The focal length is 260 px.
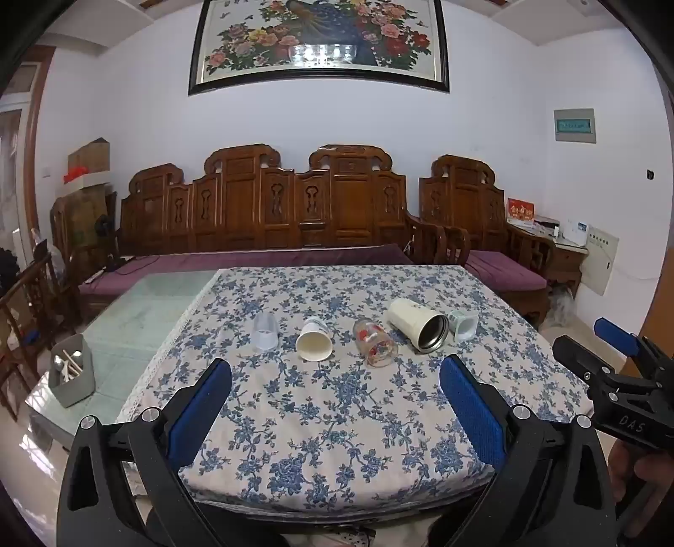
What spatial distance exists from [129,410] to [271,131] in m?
1.639

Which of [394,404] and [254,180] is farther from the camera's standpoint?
[254,180]

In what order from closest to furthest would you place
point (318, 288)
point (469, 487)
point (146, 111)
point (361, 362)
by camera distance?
1. point (469, 487)
2. point (361, 362)
3. point (318, 288)
4. point (146, 111)

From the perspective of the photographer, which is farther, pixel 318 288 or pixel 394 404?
pixel 318 288

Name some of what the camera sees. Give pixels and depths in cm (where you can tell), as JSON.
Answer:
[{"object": "small white cup", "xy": [464, 323], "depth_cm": 54.8}, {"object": "grey utensil holder", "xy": [71, 375]}, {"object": "paper cup", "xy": [314, 339], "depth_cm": 49.6}, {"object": "clear cup", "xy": [265, 333]}, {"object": "cream steel-lined tumbler", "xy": [418, 323], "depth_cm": 50.4}, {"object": "red-patterned glass", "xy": [375, 347]}]

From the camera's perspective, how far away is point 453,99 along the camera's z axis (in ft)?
4.392

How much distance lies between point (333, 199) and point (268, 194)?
0.414 m

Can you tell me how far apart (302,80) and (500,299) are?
5.474 feet

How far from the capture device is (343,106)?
1.369 meters

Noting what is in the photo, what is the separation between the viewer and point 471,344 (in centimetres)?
54.2

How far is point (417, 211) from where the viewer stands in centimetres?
165.8

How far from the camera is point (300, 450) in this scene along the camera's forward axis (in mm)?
321

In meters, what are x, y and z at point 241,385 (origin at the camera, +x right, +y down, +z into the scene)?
(-0.175, 0.184, 0.431)

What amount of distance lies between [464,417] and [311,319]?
19.13 inches

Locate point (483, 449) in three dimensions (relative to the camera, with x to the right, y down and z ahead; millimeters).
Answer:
(51, 57, 65)

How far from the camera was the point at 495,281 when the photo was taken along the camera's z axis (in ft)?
3.637

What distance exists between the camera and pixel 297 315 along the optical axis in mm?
662

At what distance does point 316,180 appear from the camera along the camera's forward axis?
1518 millimetres
